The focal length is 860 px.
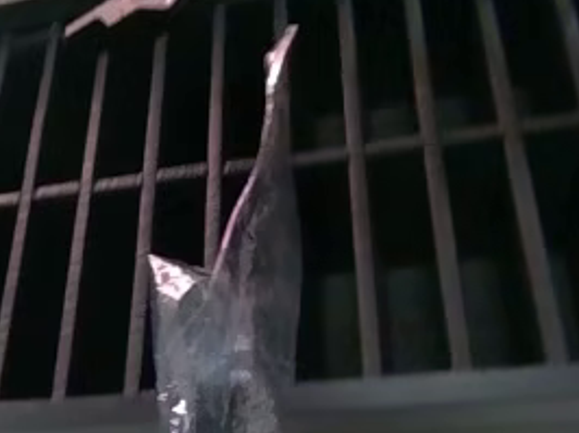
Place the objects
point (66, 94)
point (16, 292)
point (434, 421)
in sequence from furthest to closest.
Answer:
point (66, 94), point (16, 292), point (434, 421)

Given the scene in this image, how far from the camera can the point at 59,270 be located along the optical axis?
0.499 metres

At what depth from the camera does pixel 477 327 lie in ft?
1.494

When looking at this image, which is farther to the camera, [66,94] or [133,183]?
[66,94]

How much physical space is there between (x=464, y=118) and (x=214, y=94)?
14.6 centimetres

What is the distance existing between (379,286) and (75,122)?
0.794 feet

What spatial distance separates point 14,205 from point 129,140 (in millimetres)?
86

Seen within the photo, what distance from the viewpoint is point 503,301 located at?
0.463m

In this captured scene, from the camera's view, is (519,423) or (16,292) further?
(16,292)

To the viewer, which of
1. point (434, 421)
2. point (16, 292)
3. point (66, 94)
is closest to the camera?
point (434, 421)

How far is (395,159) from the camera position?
18.80 inches

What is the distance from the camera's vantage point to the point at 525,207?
44.2 centimetres

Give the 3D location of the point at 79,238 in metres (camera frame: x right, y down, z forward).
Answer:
(-0.119, 0.012, 0.475)

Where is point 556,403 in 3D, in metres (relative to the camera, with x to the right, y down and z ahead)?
(0.106, 0.076, 0.364)

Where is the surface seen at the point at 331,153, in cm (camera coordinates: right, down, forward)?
(2.1, -3.4, 48.1)

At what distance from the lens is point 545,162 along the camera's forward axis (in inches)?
18.64

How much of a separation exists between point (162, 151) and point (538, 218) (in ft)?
0.698

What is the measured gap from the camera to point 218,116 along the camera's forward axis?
0.512 meters

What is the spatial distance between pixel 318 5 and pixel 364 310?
0.230m

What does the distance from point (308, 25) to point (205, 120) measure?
3.50 inches

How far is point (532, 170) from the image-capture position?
0.474 metres

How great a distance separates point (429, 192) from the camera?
1.502 feet
